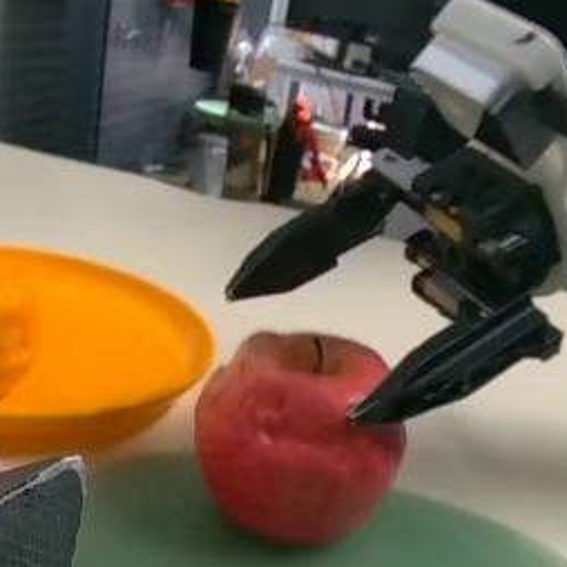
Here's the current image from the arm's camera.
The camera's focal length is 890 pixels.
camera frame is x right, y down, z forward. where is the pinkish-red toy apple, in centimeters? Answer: (-0.6, 1.9, 30.4)
